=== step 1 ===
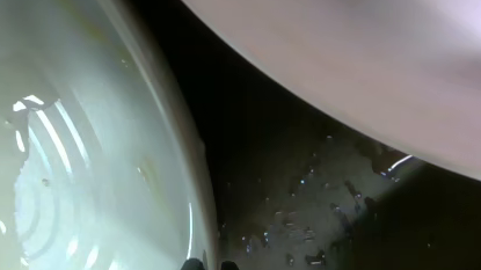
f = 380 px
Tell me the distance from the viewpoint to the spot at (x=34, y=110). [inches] 3.9 in
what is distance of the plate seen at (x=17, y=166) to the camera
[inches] 4.2 in
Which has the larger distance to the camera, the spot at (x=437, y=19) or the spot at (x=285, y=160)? The spot at (x=285, y=160)
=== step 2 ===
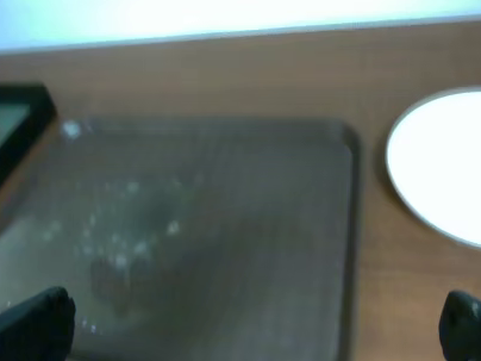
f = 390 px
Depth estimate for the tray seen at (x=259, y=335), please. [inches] 12.6 in
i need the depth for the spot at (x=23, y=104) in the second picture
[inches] 23.7 in
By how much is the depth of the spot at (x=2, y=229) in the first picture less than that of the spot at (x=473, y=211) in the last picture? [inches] 8.9 in
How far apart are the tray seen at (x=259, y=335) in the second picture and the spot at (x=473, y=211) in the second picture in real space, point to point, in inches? 8.8 in
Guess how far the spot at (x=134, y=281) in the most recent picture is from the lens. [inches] 14.8 in
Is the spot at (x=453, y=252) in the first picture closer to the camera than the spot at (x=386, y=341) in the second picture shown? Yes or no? Yes
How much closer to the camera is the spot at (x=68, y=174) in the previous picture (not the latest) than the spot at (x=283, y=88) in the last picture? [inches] 16.5 in
